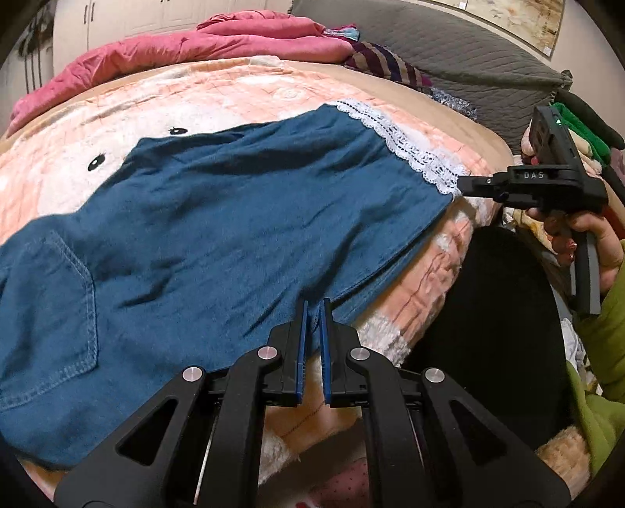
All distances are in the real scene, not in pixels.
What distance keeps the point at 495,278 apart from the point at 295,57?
3.374ft

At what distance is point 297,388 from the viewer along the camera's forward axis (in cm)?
6.5

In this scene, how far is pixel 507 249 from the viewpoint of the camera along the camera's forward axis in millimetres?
203

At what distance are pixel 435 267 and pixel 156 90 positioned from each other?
1.794 feet

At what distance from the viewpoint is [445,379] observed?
0.060 m

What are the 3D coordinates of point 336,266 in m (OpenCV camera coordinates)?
(0.015, 0.010, 0.145)

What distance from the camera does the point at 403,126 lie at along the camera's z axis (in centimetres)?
37.0

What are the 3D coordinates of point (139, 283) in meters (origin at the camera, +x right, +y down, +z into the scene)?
(-0.095, 0.019, 0.106)

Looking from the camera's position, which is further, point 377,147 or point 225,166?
point 377,147

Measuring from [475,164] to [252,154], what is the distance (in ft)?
1.279

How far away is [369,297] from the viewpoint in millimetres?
143

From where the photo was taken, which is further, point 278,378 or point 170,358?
point 170,358

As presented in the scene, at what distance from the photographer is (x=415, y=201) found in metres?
0.200

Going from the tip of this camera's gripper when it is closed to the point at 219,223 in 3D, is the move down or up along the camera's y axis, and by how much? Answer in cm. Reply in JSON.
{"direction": "up", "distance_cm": 5.1}

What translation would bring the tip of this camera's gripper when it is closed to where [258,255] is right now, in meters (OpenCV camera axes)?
(-0.030, -0.031, 0.003)

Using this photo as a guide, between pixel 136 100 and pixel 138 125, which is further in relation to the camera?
pixel 136 100

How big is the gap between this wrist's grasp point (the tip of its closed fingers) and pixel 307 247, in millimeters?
38

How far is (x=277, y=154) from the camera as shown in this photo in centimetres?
18.6

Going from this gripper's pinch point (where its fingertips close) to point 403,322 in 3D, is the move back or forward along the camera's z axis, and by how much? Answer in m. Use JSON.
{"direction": "forward", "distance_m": 0.024}

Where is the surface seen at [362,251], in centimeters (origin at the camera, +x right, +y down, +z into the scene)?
(3.3, 0.1, 15.8)

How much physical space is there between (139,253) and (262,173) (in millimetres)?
108

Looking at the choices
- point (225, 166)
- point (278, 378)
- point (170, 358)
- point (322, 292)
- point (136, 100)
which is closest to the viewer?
point (278, 378)

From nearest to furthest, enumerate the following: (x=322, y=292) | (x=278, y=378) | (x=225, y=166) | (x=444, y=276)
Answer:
1. (x=278, y=378)
2. (x=322, y=292)
3. (x=225, y=166)
4. (x=444, y=276)

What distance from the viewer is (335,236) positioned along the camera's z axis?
0.501 feet

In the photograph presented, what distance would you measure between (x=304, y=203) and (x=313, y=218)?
0.015 metres

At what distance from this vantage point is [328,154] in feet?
0.682

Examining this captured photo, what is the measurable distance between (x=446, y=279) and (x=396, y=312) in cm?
7.7
